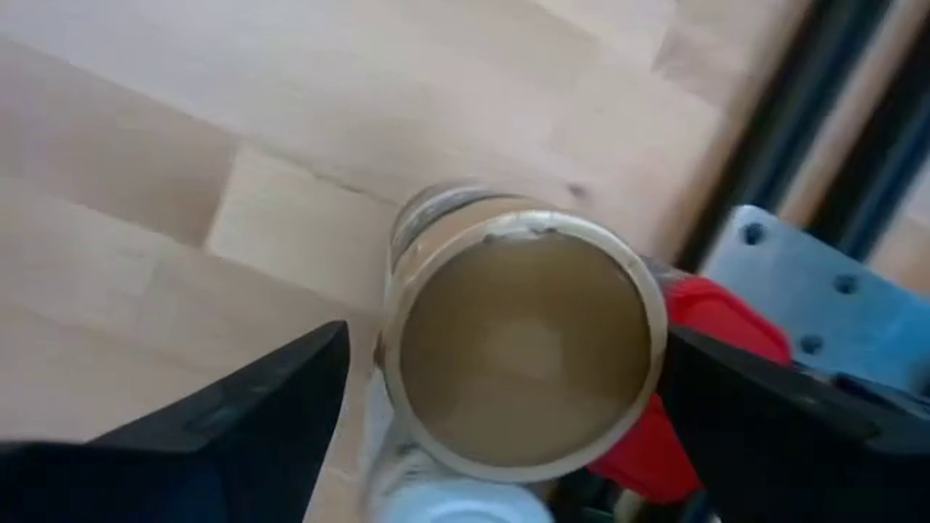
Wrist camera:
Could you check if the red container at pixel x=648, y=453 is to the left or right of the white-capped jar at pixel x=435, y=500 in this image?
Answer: Right.
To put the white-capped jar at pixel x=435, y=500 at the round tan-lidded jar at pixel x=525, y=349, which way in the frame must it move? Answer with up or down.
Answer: Up.
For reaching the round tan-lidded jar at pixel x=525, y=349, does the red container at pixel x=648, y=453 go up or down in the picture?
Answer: Up.
